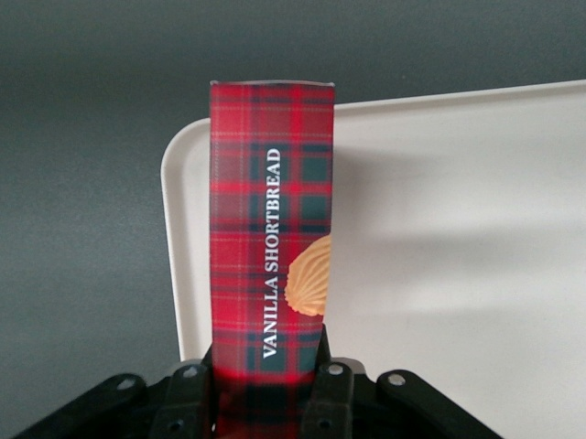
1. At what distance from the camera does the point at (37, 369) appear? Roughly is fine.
Approximately 0.24 m.
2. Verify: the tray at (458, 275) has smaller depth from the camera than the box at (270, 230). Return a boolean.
False
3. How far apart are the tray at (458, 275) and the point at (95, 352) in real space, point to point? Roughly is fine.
Approximately 0.25 m.
